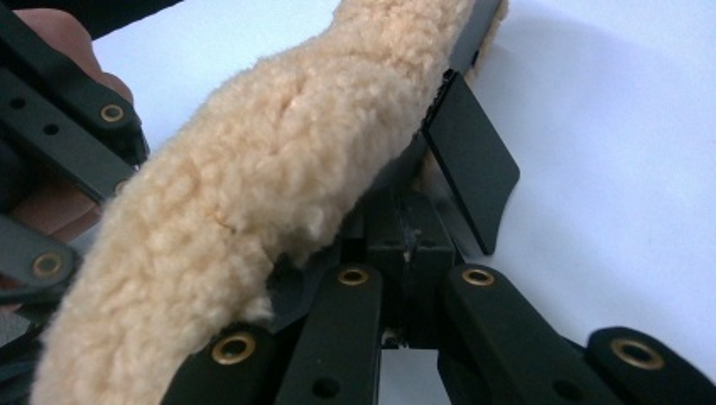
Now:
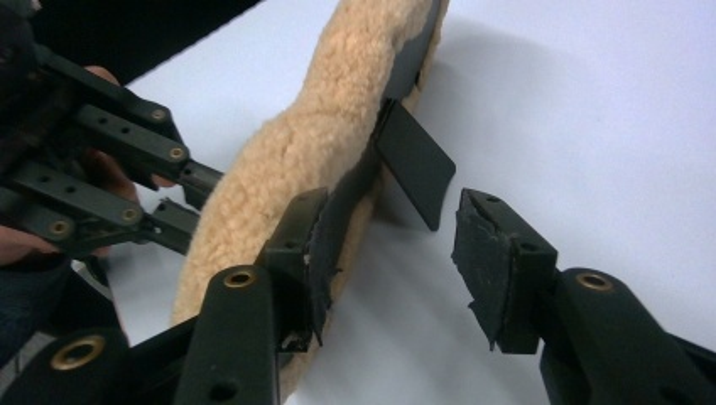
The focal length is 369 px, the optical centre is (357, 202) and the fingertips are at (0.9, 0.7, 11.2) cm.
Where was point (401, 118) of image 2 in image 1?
[461, 98]
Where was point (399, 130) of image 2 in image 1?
[458, 114]
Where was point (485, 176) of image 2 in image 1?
[544, 193]
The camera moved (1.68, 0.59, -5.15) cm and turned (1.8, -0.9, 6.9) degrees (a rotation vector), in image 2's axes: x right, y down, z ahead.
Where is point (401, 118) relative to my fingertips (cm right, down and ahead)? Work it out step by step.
Same point in image 1: (461, 98)
Lens distortion: small
Without the rotation = (461, 98) rotated by (-1.8, 0.9, -6.9) degrees = (454, 98)
Shift in x = 454 - 401 = 53 px
Pixels from centre = 454 - 357 = 97 px
Depth = (focal length × move right - pixels from centre × move ahead) / shift = (369 × 1.68 - 97 × (-5.15)) / 53 = (619.92 - (-499.55)) / 53 = 1119.47 / 53 = 21.1 cm
Right of the camera = (x - centre x) × depth / focal length = (401 - 357) × 21.1 / 369 = 2.5 cm
Down from the camera = (y - centre y) × depth / focal length = (118 - 202) × 21.1 / 369 = -4.8 cm
Offset = (right, down, depth) - fingertips = (2.5, -4.8, 21.1) - (0.9, 0.7, 11.2) = (1.6, -5.5, 9.9) cm
Is that point where the fingertips would close? no
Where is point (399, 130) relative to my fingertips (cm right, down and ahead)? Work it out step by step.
Same point in image 1: (458, 114)
Lens distortion: small
Without the rotation = (458, 114) rotated by (-1.8, 0.9, -6.9) degrees = (453, 114)
Shift in x = 453 - 399 = 54 px
Pixels from centre = 453 - 357 = 96 px
Depth = (focal length × move right - pixels from centre × move ahead) / shift = (369 × 1.68 - 96 × (-5.15)) / 54 = (619.92 - (-494.4)) / 54 = 1114.32 / 54 = 20.6 cm
Right of the camera = (x - centre x) × depth / focal length = (399 - 357) × 20.6 / 369 = 2.3 cm
Down from the camera = (y - centre y) × depth / focal length = (130 - 202) × 20.6 / 369 = -4.0 cm
Offset = (right, down, depth) - fingertips = (2.3, -4.0, 20.6) - (0.9, 0.7, 11.2) = (1.4, -4.7, 9.4) cm
Is that point where the fingertips would close? no
